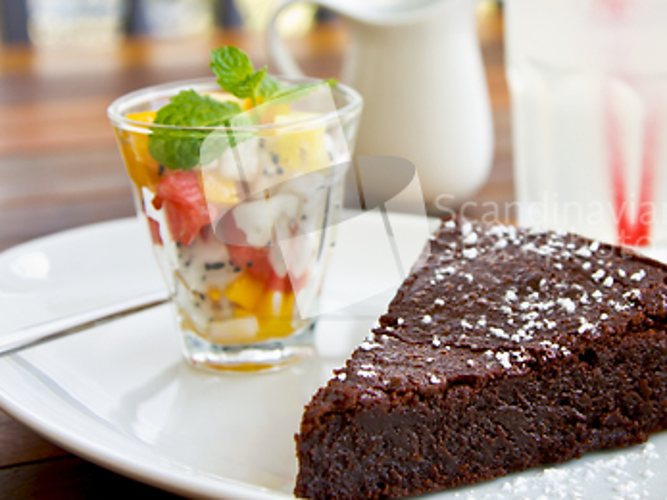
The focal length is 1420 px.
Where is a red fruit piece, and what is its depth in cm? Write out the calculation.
Location: (183, 204)
Edge pixels: (175, 172), (191, 243)
Size in pixels = sqrt((191 - 175)**2 + (243 - 172)**2) = 73 px
Actual size ~ 1.8 cm
Depth = focal length * actual size / size in pixels = 1420 * 1.8 / 73 = 35.0 cm
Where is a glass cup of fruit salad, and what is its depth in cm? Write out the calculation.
Location: (239, 202)
Edge pixels: (231, 49), (250, 368)
Size in pixels = sqrt((250 - 231)**2 + (368 - 49)**2) = 320 px
Actual size ~ 8.0 cm
Depth = focal length * actual size / size in pixels = 1420 * 8.0 / 320 = 35.5 cm
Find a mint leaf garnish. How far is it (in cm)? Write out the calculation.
Location: (218, 112)
Edge pixels: (150, 154), (335, 81)
Size in pixels = sqrt((335 - 150)**2 + (154 - 81)**2) = 199 px
Actual size ~ 4.8 cm
Depth = focal length * actual size / size in pixels = 1420 * 4.8 / 199 = 34.3 cm
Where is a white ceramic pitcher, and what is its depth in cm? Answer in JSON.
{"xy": [416, 79], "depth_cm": 44.5}
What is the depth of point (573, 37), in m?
0.408
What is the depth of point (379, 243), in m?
0.411
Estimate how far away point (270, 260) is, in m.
0.356
